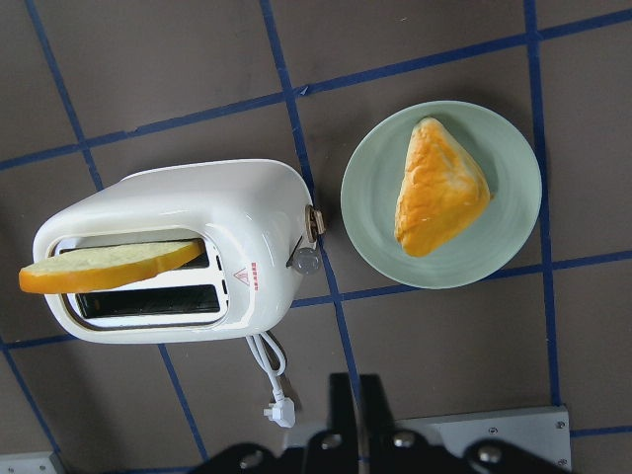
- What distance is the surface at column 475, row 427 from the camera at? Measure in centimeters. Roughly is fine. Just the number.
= 58
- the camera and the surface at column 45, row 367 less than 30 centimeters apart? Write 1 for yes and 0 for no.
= 0
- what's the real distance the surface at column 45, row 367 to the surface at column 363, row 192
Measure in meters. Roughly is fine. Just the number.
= 0.52
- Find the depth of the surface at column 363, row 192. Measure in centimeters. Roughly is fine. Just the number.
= 49
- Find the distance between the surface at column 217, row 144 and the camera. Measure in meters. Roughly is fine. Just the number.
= 0.50
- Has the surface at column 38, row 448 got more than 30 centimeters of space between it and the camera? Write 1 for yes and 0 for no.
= 1
